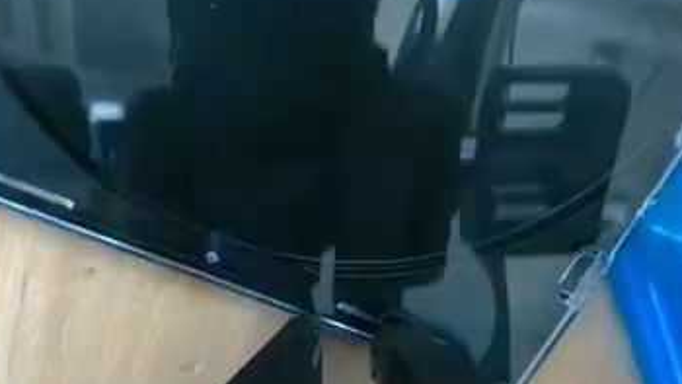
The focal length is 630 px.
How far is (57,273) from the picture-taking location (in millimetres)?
101

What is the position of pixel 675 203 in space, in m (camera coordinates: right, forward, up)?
(0.064, 0.127, -0.003)

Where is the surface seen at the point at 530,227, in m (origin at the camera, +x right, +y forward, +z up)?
(0.034, 0.118, -0.007)

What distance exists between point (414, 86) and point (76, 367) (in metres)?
0.075

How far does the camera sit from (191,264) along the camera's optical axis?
0.106m

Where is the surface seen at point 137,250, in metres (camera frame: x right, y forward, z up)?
(-0.035, 0.104, -0.010)

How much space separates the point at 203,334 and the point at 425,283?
1.60 inches

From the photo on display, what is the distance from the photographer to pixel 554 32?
11.5cm

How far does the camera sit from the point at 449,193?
0.376 ft

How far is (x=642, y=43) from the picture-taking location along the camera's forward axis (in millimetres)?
118

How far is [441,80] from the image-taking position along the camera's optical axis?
0.113m

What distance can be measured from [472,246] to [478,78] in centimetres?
3.0

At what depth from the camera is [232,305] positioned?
0.355 ft

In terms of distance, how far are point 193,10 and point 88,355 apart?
60mm

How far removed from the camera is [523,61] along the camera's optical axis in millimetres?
115

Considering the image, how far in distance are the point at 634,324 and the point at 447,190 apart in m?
0.047

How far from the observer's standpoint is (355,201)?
11.2 centimetres
